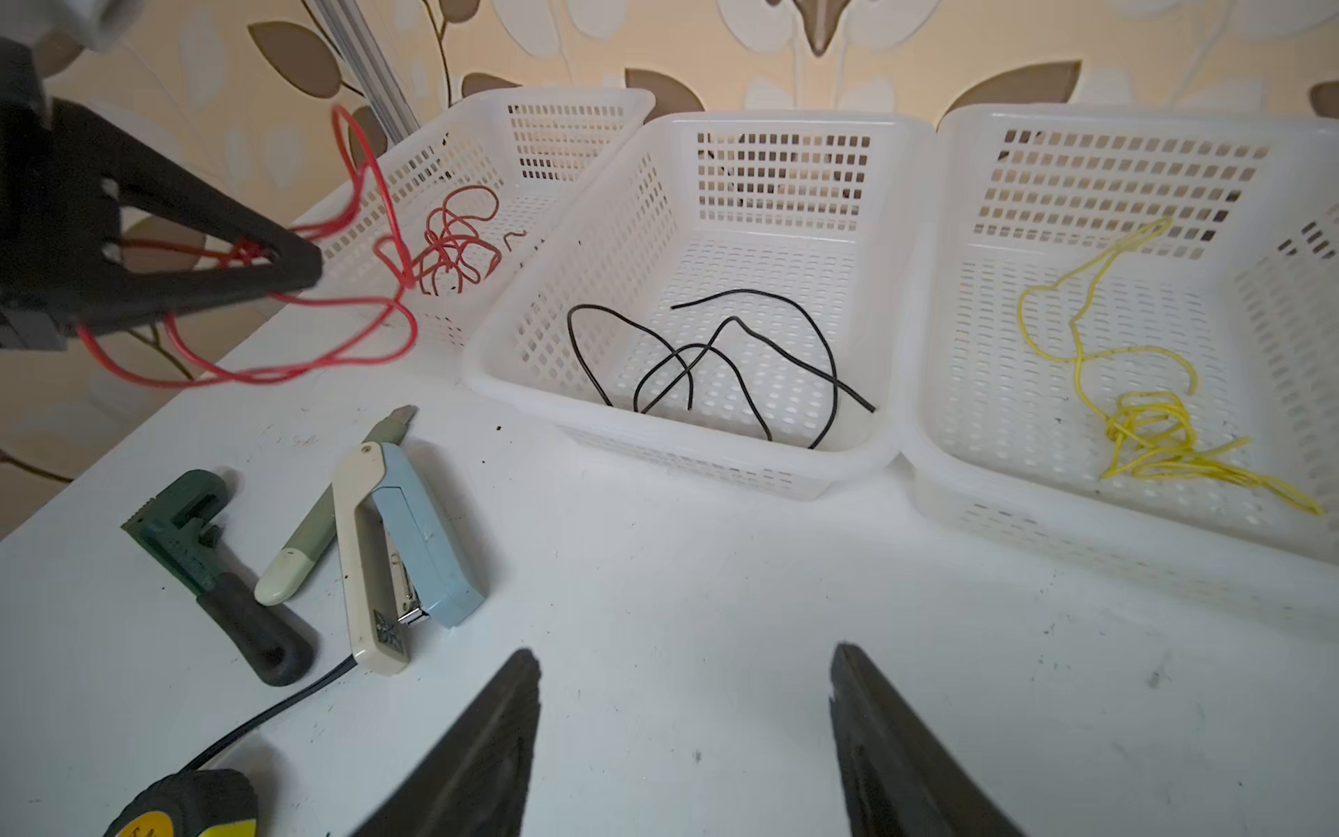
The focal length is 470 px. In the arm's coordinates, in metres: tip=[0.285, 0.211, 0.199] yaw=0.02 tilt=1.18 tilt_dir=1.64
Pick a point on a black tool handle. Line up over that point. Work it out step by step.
Black tool handle: at (272, 646)
Where the gripper would land: (731, 774)
Error right in the image: about -0.285 m
Error up in the image: about 0.065 m
Image right, in the arm's axes = (cos(yaw), sin(yaw)) = (cos(0.02), sin(0.02)) = (1.000, 0.020)
Image up, in the arm's axes = (-sin(yaw), cos(yaw)) = (-0.020, 1.000)
Move = error right * image right + error up * image up = -0.285 * (1.000, 0.020) + 0.065 * (-0.020, 1.000) = (-0.286, 0.059) m
Goal = tip + move = (0.285, 0.211) + (-0.286, 0.059) = (-0.001, 0.270) m
Length of the move = sqrt((-0.286)^2 + 0.059^2) = 0.292 m
Already lined up (within 0.02 m)? 0.292 >= 0.02, so no
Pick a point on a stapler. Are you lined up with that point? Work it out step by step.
Stapler: at (388, 507)
Where the gripper would land: (731, 774)
Error right in the image: about -0.221 m
Error up in the image: about 0.137 m
Image right, in the arm's axes = (cos(yaw), sin(yaw)) = (cos(0.02), sin(0.02)) = (1.000, 0.020)
Image up, in the arm's axes = (-sin(yaw), cos(yaw)) = (-0.020, 1.000)
Move = error right * image right + error up * image up = -0.221 * (1.000, 0.020) + 0.137 * (-0.020, 1.000) = (-0.224, 0.133) m
Goal = tip + move = (0.285, 0.211) + (-0.224, 0.133) = (0.061, 0.344) m
Length of the move = sqrt((-0.224)^2 + 0.133^2) = 0.261 m
Lined up (within 0.02 m)? 0.261 >= 0.02, so no
